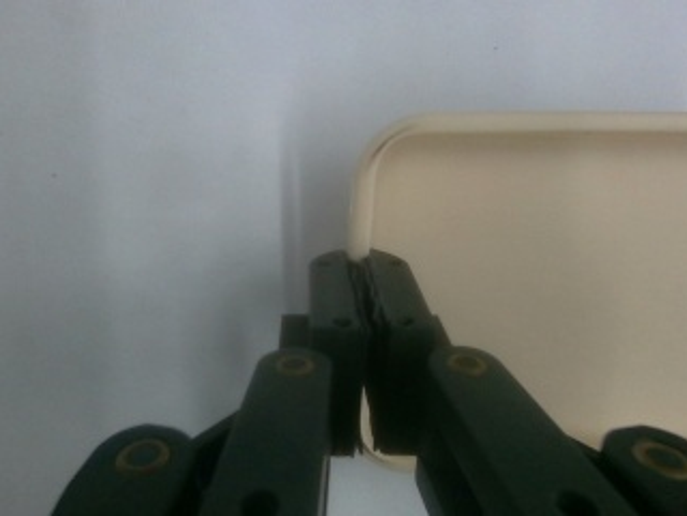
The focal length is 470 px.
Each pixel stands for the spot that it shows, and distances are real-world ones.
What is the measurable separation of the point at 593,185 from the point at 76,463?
0.413 feet

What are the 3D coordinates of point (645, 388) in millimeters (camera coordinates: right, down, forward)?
(64, 28, 103)

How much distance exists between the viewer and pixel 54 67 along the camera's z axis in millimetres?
97

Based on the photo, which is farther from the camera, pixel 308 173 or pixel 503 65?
pixel 503 65

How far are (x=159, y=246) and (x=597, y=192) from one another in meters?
0.09

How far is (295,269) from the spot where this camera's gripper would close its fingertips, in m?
0.02

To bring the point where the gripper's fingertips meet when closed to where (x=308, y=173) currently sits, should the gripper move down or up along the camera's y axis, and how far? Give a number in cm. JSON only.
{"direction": "up", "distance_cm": 2.9}

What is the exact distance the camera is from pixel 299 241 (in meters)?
0.12

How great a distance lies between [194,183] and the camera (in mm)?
110

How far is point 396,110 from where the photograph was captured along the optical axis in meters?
0.13

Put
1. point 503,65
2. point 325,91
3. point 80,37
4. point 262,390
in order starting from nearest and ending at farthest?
1. point 262,390
2. point 80,37
3. point 325,91
4. point 503,65

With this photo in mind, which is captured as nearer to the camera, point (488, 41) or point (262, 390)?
point (262, 390)

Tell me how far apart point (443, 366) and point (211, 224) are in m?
0.07

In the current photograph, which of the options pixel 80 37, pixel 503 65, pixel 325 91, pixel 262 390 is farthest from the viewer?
pixel 503 65

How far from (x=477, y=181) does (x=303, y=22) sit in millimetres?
64

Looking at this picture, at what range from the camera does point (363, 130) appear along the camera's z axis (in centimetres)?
12.6

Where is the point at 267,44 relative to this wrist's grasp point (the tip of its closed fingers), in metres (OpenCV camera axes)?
(-0.020, -0.060, 0.002)

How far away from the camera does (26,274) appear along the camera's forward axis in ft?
0.32

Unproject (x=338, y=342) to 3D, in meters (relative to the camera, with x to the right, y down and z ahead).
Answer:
(-0.001, 0.013, 0.071)

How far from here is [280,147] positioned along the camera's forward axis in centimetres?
11.8

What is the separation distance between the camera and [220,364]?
0.12 m

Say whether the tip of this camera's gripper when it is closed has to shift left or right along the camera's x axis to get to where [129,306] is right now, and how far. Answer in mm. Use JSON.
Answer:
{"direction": "left", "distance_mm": 51}

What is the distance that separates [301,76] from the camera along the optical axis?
0.12 m

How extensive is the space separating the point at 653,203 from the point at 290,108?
3.21 inches

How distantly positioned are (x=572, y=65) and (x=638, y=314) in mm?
91

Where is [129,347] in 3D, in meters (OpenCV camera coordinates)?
(-0.051, 0.021, 0.107)

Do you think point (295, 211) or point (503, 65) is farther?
point (503, 65)
